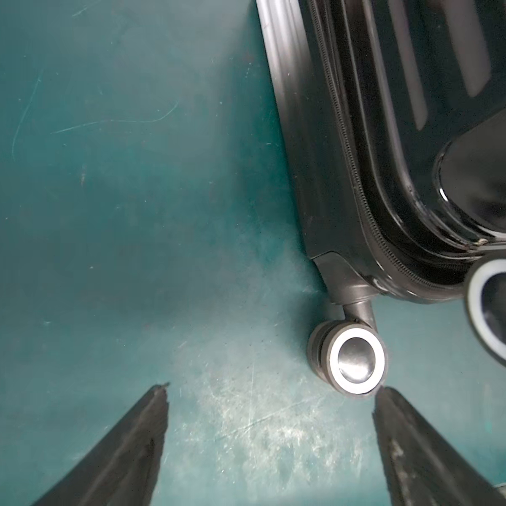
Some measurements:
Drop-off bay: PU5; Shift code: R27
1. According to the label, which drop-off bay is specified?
The specified drop-off bay is PU5.
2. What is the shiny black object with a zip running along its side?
A hard-shell suitcase
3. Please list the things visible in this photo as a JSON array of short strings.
["black suitcase", "suitcase wheels", "green surface", "gripper fingers"]
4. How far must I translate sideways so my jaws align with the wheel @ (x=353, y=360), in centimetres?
right by 6.1
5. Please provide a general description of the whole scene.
A glossy black suitcase with light-ringed wheels lies on a scuffed green surface, partly outside the frame. Two dark gripper fingers extend into view from the bottom corners, with open space between them.
